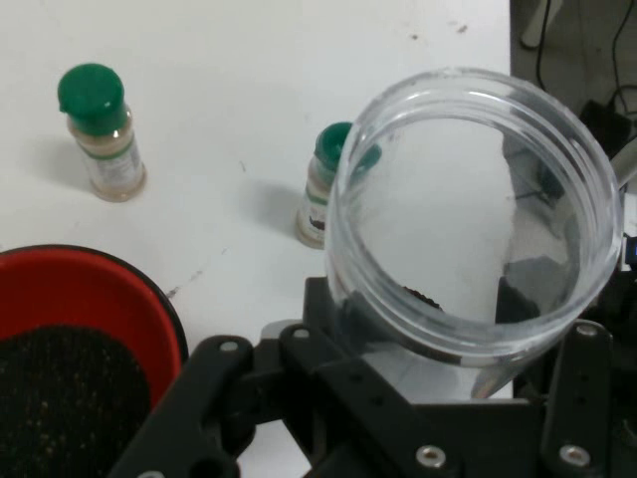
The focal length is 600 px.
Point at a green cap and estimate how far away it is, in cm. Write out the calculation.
Location: (92, 89)
Edges: (87, 63), (95, 135)
Size in the image = √((95 − 87)² + (135 − 63)²) = 72 px
Physical size ≈ 4.1 cm
Depth = focal length × physical size ÷ size in the image = 600 × 4.1 ÷ 72 = 34.2 cm
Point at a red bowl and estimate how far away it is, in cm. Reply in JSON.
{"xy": [52, 284], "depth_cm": 35.8}
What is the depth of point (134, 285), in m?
0.345
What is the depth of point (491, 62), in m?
0.530
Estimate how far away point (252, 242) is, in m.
0.430
